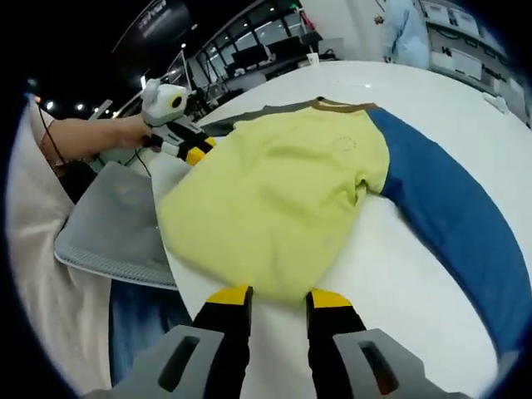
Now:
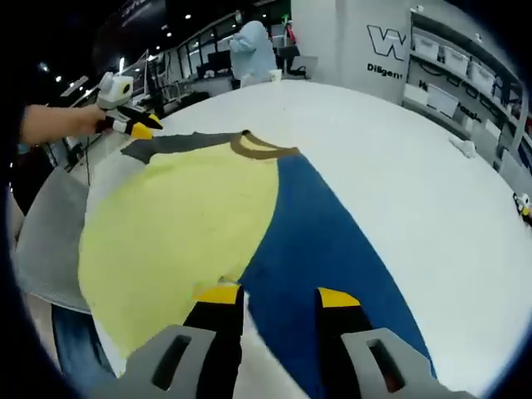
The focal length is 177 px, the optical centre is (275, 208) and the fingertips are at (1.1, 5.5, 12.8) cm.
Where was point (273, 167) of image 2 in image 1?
[364, 116]
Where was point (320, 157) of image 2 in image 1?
[395, 110]
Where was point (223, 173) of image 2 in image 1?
[320, 124]
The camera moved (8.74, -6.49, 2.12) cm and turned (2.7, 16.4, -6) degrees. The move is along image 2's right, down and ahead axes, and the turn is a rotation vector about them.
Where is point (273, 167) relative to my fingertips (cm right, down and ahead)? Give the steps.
In image 1: (364, 116)
Lens distortion: too large to triangulate
Depth ≈ 25.0 cm
Right of the camera ≈ -0.3 cm
Down from the camera ≈ -6.0 cm
Offset = (right, down, depth) − fingertips = (-0.3, -6.0, 25.0) − (1.1, 5.5, 12.8) = (-1.4, -11.5, 12.2) cm
Between the fingers? no
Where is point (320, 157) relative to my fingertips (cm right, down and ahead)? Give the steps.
In image 1: (395, 110)
Lens distortion: too large to triangulate
Depth ≈ 27.4 cm
Right of the camera ≈ 7.4 cm
Down from the camera ≈ -8.4 cm
Offset = (right, down, depth) − fingertips = (7.4, -8.4, 27.4) − (1.1, 5.5, 12.8) = (6.3, -13.9, 14.6) cm
Between the fingers? no
